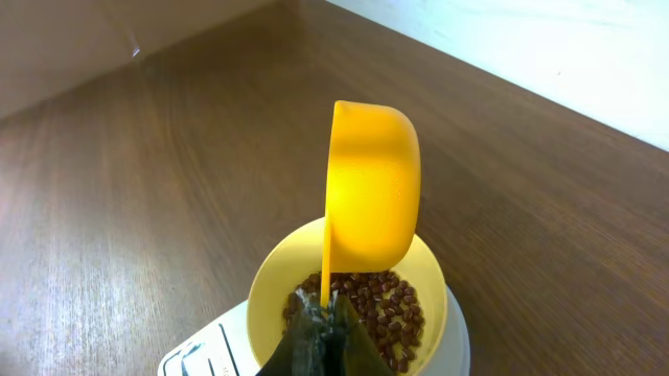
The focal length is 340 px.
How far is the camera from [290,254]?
9.44 inches

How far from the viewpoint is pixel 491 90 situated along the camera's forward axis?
43.4 cm

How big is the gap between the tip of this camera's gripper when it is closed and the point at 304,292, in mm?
153

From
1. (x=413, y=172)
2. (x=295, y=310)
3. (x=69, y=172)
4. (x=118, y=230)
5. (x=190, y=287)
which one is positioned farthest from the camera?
(x=69, y=172)

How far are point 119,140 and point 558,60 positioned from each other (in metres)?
0.622

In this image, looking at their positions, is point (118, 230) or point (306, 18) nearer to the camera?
point (118, 230)

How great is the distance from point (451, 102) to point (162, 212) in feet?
1.263

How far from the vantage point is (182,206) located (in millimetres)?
411

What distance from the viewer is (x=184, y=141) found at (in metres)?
0.505

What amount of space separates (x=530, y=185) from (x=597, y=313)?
0.126 meters

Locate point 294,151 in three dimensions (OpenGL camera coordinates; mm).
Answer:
(-48, 45, -434)

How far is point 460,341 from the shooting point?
0.213 m

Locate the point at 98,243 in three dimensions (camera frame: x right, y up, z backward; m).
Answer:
(-0.275, -0.067, -0.397)

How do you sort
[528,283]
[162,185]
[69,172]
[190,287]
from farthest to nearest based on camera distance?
[69,172] > [162,185] > [190,287] > [528,283]

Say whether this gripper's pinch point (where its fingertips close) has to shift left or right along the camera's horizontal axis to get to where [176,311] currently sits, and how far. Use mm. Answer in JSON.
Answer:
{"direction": "left", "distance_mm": 145}

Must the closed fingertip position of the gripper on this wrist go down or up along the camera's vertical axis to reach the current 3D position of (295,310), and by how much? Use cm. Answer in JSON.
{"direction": "down", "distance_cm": 4.9}

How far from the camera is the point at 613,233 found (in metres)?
0.278

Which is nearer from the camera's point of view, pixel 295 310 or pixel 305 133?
pixel 295 310

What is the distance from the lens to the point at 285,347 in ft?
0.210

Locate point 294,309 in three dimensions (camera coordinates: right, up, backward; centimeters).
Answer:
(-2.5, -8.4, -23.1)

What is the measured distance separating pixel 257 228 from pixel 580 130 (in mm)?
360

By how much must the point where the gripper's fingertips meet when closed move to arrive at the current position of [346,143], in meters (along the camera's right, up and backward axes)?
(0.005, 0.048, -0.008)

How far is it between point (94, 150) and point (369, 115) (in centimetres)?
59.0

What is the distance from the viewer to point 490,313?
0.256 m

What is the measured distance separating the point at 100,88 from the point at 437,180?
2.394ft

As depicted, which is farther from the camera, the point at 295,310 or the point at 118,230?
the point at 118,230

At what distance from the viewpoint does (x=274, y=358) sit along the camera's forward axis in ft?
0.198
